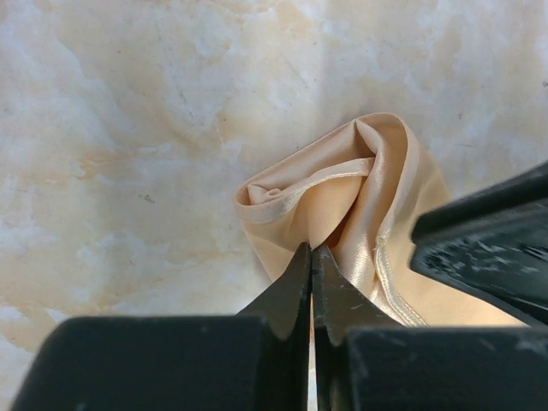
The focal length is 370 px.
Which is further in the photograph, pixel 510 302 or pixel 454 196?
pixel 454 196

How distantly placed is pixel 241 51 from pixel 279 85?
2.1cm

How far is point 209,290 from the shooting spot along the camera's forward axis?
0.17 m

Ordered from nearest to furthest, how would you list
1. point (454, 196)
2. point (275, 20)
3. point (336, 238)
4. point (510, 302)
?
1. point (510, 302)
2. point (336, 238)
3. point (275, 20)
4. point (454, 196)

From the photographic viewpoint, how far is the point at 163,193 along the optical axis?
16.1cm

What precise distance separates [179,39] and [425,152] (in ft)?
0.38

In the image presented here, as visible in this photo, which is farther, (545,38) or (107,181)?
(545,38)

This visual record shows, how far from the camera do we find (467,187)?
195 millimetres

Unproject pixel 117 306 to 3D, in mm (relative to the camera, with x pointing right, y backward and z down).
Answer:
(-65, -162, 42)

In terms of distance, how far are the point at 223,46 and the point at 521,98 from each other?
6.57 inches

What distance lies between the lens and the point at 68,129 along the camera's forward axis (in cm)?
15.2

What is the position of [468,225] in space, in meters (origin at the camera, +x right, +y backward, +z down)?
(0.062, -0.112, 0.006)

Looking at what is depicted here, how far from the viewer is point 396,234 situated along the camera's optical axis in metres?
0.14

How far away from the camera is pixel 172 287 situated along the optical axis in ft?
0.55

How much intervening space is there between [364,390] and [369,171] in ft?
0.40

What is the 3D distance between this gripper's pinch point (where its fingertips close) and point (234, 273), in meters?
0.04

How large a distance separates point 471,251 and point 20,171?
16.5 centimetres

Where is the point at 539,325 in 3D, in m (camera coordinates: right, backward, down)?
(0.084, -0.108, 0.038)

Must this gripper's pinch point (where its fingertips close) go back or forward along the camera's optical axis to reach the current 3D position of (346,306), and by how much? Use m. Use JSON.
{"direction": "back", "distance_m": 0.065}

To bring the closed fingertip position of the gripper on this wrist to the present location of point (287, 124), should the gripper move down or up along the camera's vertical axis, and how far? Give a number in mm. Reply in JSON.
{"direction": "up", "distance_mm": 56}

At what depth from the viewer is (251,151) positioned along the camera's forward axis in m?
0.17

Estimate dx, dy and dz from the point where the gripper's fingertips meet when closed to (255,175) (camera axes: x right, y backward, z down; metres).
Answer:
(-0.024, -0.020, -0.033)

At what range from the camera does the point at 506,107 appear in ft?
0.64

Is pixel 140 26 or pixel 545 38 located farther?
pixel 545 38

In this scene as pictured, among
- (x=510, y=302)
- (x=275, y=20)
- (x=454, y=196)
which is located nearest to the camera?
(x=510, y=302)

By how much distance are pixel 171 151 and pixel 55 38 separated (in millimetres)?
58

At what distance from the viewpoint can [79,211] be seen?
0.510 ft
